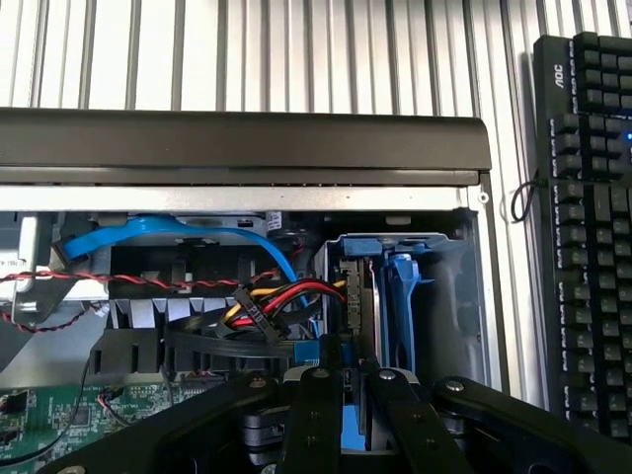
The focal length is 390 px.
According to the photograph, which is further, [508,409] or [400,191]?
[400,191]

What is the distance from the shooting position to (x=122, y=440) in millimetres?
76

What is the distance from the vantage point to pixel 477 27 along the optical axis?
0.39m

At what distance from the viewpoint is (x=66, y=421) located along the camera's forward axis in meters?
0.28

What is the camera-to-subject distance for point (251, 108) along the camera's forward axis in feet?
1.18

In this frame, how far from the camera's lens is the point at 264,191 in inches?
6.56

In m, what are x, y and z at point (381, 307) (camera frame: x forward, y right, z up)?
(0.213, 0.036, -0.036)

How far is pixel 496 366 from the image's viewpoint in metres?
0.17

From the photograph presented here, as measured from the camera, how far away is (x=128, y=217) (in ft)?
0.55

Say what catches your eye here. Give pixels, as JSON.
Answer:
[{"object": "disk", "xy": [349, 420]}]

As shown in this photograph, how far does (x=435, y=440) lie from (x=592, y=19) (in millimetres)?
507

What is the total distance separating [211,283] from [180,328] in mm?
29

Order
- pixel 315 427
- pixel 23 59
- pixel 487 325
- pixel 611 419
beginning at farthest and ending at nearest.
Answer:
pixel 23 59
pixel 611 419
pixel 487 325
pixel 315 427

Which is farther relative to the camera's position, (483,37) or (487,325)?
(483,37)

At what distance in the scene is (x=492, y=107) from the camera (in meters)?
0.38

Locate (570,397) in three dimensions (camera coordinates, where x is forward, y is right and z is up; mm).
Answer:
(313, 208, -128)

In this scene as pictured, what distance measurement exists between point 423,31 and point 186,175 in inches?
13.11

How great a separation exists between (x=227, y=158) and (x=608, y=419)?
35.4 cm
